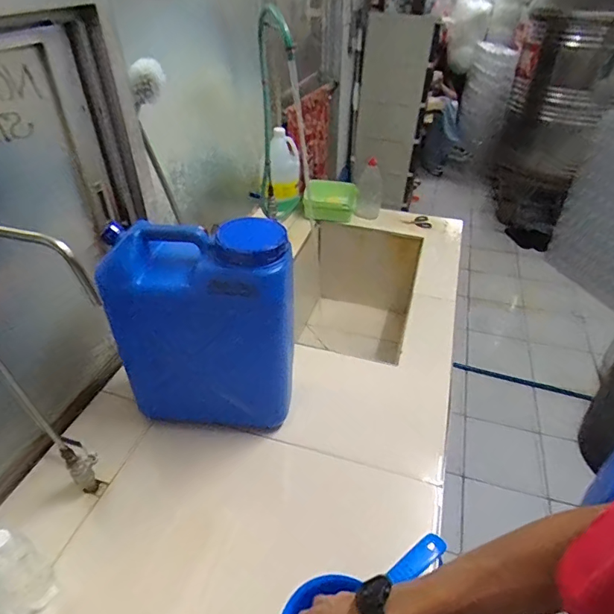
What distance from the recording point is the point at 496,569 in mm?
439

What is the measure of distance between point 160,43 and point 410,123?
1.62 metres

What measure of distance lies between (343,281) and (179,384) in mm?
1004

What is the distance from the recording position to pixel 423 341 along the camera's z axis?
1.14 metres

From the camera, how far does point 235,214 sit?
1443 millimetres

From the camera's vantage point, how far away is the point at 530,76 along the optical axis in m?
2.38

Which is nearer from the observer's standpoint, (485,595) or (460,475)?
(485,595)

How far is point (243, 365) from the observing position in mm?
805

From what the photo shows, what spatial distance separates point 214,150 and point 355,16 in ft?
5.38

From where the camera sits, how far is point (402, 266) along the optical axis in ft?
5.25

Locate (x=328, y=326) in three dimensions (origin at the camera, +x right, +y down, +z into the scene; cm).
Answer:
(8.2, 7.1, 168.2)

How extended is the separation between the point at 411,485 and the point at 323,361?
1.184 ft

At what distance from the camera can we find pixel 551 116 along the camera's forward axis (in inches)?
94.41

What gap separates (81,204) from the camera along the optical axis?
88.2cm

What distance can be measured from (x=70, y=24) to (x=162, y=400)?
2.270 feet

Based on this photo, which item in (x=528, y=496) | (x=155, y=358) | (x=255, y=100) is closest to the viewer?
(x=155, y=358)

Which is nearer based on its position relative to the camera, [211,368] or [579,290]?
[211,368]

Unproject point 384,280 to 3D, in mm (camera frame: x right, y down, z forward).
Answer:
(288, -99, 1673)

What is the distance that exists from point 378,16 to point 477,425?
7.028 feet

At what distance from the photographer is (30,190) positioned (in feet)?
2.75

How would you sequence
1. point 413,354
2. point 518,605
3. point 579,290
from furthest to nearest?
point 579,290 → point 413,354 → point 518,605

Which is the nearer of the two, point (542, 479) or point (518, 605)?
point (518, 605)

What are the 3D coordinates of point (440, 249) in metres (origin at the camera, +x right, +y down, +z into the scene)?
(0.451, -0.193, 1.519)
